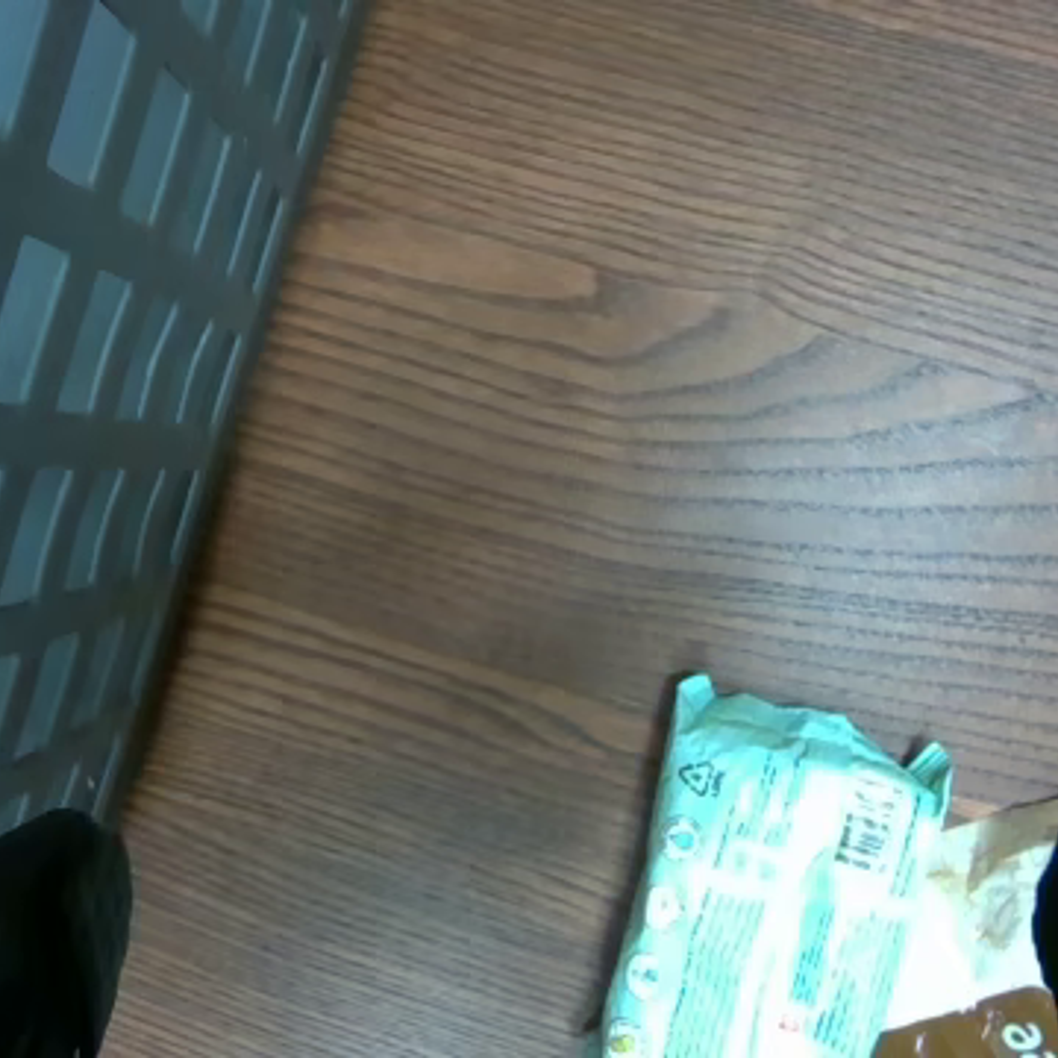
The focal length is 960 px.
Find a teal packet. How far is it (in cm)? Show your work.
Pixel: (794, 827)
Edge pixels: (647, 864), (906, 928)
Apparent size = sqrt((906 - 647)**2 + (928 - 864)**2) = 267 px
Actual size ~ 7.1 cm
Distance = focal length * actual size / apparent size = 960 * 7.1 / 267 = 25.5 cm
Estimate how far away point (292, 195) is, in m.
0.27
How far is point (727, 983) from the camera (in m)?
0.26
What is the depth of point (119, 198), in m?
0.18
